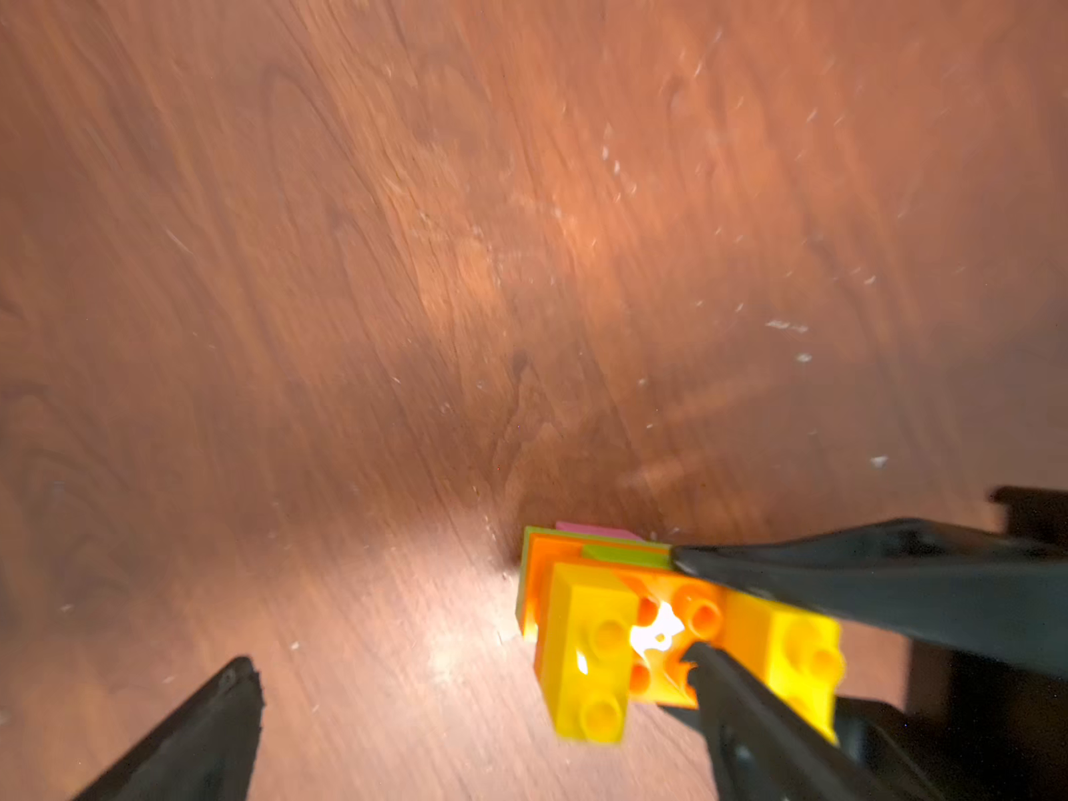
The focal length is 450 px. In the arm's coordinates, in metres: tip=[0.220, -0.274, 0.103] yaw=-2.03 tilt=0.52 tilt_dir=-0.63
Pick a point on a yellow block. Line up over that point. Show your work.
Yellow block: pixel (594, 625)
Where the gripper would land: (461, 554)
Offset right in the picture ~ 0.028 m
Offset up in the picture ~ 0.002 m
Picture right, in the arm's axes = (cos(yaw), sin(yaw)) = (cos(-2.03), sin(-2.03)) = (-0.443, -0.896)
Picture up, in the arm's axes = (-sin(yaw), cos(yaw)) = (0.896, -0.443)
Move = offset right * picture right + offset up * picture up = 0.028 * (-0.443, -0.896) + 0.002 * (0.896, -0.443) = (-0.011, -0.026) m
Goal = tip + move = (0.220, -0.274) + (-0.011, -0.026) = (0.209, -0.300) m
Distance to move = sqrt((-0.011)**2 + (-0.026)**2) = 0.028 m
Lined up to begin with (within 0.02 m)? 0.028 >= 0.02, so no
